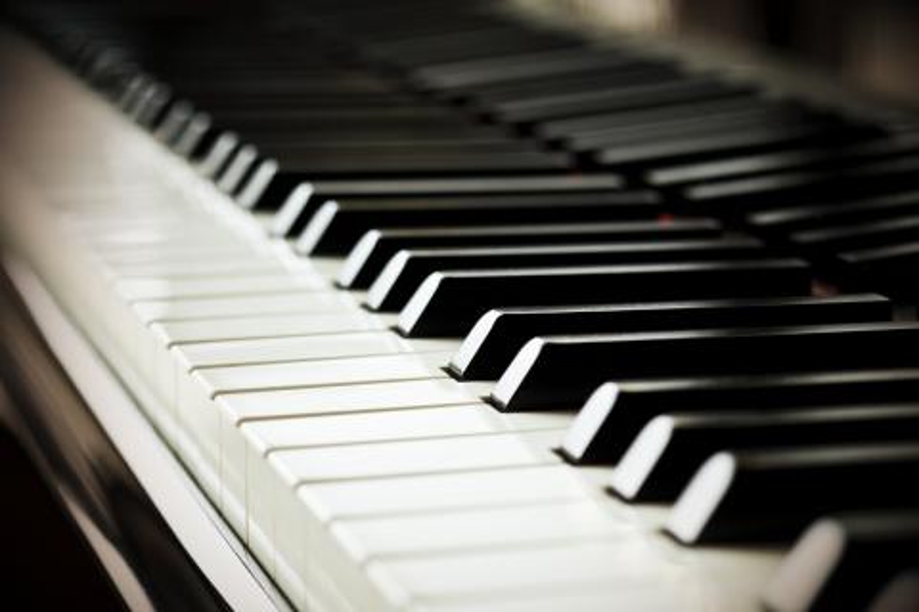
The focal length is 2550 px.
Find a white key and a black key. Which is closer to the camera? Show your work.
White key: pixel (349, 431), depth: about 41.7 cm
Black key: pixel (646, 318), depth: about 46.0 cm
Depths: 41.7 < 46.0
Answer: white key
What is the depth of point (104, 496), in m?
0.495
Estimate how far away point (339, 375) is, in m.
0.450
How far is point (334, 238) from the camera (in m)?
0.557
